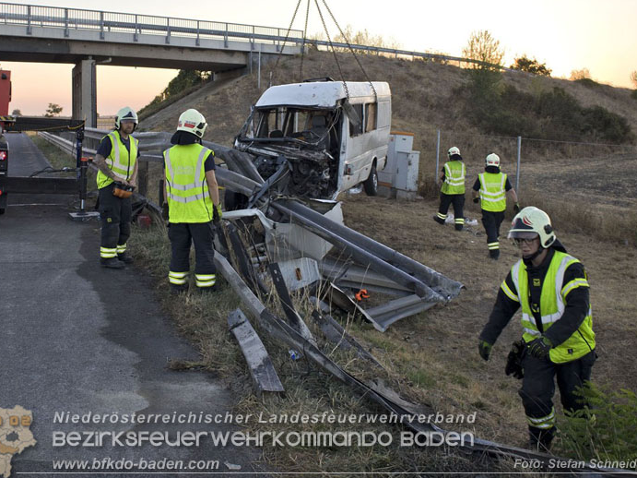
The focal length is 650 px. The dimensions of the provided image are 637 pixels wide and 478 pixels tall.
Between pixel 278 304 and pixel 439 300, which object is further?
pixel 439 300

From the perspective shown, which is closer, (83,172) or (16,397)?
(16,397)

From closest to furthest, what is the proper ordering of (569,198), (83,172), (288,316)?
(288,316)
(83,172)
(569,198)

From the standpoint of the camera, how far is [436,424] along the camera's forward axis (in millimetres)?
4154

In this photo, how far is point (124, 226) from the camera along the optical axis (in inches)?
307

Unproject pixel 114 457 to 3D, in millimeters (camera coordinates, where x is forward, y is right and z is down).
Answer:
(3501, -1103, 1180)

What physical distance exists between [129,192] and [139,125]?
29.6 meters

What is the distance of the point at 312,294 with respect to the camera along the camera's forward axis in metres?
7.27

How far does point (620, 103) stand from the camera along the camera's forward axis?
46.7 m

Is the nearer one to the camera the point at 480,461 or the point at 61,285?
the point at 480,461

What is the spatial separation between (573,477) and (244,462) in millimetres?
1704

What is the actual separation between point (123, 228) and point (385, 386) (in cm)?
452

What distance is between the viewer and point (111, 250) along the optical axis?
7.61 meters

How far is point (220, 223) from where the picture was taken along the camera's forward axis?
22.6ft

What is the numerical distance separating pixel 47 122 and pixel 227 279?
7.19 metres

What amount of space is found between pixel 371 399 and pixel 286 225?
404cm

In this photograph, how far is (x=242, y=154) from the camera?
8640mm

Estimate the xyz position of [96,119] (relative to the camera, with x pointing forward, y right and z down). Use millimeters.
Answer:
(35800, -12319, -6619)

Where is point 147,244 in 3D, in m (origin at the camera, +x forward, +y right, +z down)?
(8.57, -2.26, 0.07)

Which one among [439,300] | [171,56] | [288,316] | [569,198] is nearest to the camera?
[288,316]

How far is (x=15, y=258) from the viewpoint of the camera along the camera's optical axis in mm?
7865

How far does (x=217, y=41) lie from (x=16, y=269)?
33.1 m

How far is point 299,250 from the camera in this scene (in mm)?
8067
